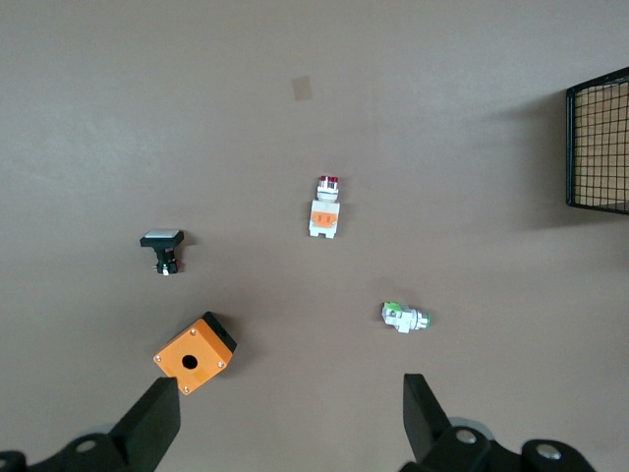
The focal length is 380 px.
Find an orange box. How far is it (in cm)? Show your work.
Location: (200, 353)
Opposite edges: (180, 334), (214, 375)
Apparent size = √((214 - 180)² + (375 - 334)²) = 53 px
Physical size ≈ 7.2 cm
Depth = focal length · physical size / apparent size = 380 · 7.2 / 53 = 51.6 cm
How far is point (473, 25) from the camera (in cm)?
48.6
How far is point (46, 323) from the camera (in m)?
0.581
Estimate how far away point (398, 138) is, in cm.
51.5
